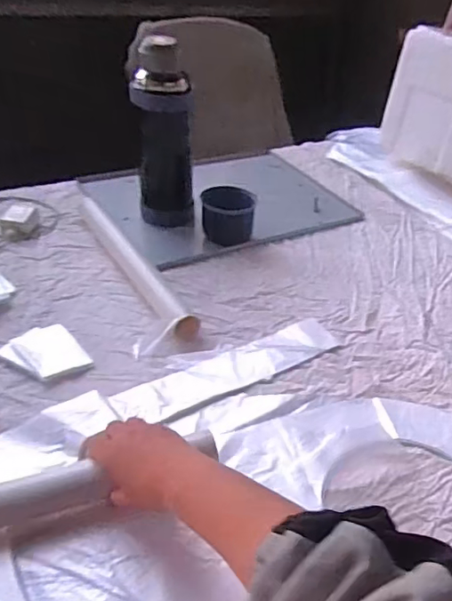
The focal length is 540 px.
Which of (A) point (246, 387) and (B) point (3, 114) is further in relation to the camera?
(B) point (3, 114)

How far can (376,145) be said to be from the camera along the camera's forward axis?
48.68 inches

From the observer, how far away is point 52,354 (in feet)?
2.199

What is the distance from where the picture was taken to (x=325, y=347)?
2.341 ft

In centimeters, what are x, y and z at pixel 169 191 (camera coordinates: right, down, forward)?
(-9.0, -17.7, 95.5)

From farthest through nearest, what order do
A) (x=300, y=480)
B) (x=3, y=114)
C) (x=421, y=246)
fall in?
(x=3, y=114) → (x=421, y=246) → (x=300, y=480)

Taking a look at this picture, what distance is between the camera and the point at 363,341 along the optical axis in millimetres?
723

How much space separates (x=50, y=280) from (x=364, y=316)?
45.2cm

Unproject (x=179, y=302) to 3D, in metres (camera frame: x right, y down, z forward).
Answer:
(-0.061, 0.006, 0.753)

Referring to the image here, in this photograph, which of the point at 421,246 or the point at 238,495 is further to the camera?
the point at 421,246

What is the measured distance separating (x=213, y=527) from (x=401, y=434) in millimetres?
288

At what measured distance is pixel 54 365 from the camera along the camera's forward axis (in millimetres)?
652

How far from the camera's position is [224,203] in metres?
0.906

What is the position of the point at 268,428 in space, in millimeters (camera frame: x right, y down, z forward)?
(47, 143, 591)

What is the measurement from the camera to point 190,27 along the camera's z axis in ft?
5.000

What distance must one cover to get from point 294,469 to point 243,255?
436 millimetres

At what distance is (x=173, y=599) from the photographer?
0.435m

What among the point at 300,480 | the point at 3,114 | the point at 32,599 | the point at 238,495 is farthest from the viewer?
the point at 3,114

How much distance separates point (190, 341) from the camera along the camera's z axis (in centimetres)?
70.8

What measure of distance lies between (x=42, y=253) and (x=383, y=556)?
2.425 ft

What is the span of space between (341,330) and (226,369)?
0.181 metres

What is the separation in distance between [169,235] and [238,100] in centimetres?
79.7

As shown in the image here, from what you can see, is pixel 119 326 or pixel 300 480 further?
pixel 119 326
